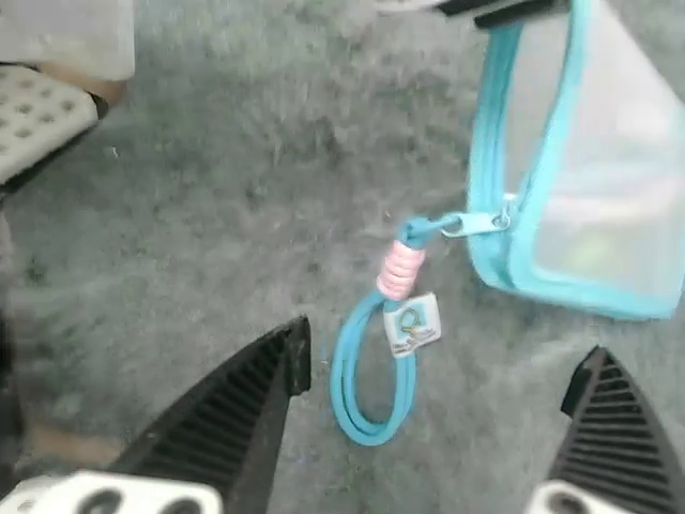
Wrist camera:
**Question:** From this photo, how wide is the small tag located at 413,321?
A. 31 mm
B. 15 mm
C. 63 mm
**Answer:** A

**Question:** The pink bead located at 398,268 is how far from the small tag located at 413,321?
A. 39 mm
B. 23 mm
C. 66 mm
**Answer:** A

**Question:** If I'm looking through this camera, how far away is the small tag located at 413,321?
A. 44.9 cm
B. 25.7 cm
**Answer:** B

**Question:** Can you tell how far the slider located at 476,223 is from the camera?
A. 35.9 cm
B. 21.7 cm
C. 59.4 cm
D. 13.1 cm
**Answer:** B

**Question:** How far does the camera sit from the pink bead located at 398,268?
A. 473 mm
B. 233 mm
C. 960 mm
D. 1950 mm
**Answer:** B

